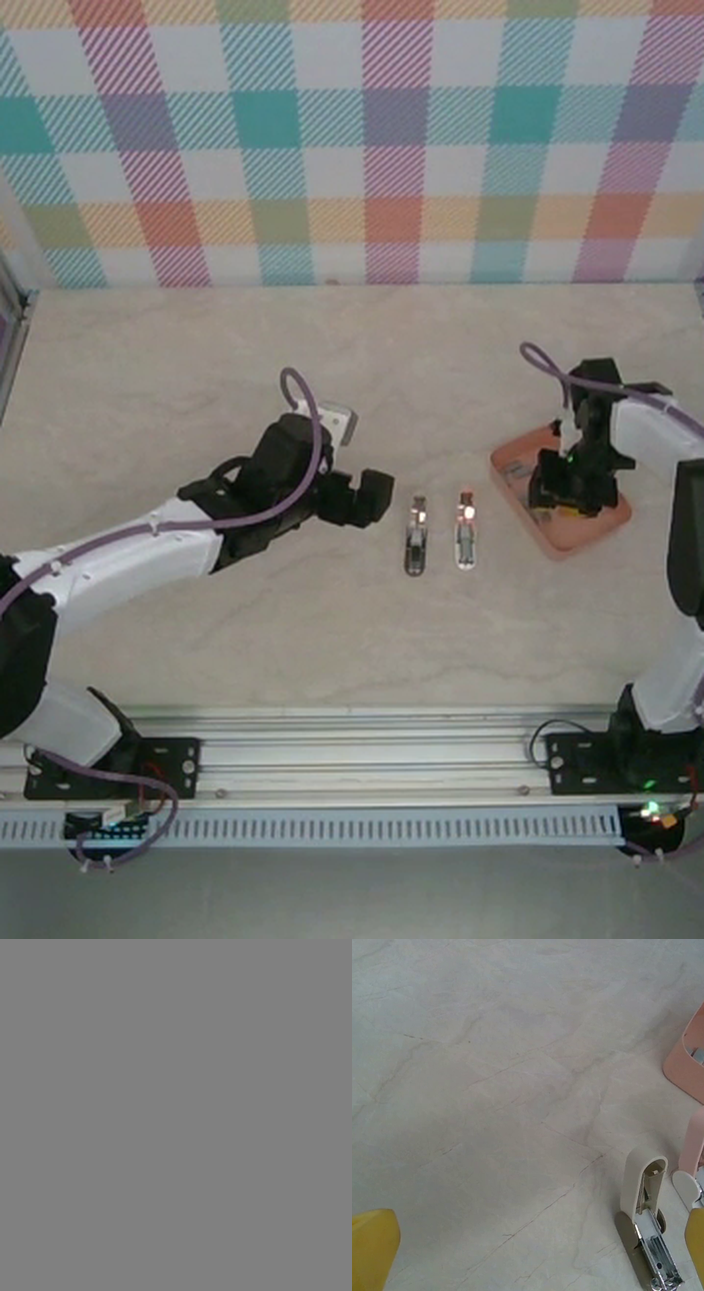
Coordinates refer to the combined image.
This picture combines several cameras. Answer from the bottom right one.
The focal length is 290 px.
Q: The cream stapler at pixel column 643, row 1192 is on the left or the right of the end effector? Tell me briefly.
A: Right!
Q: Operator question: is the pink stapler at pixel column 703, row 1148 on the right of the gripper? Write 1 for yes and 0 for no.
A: 1
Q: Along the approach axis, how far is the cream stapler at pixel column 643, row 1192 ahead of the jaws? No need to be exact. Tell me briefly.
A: Approximately 8 centimetres.
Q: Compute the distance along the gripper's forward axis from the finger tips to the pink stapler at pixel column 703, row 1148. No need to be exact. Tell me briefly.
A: Looks like 12 centimetres.
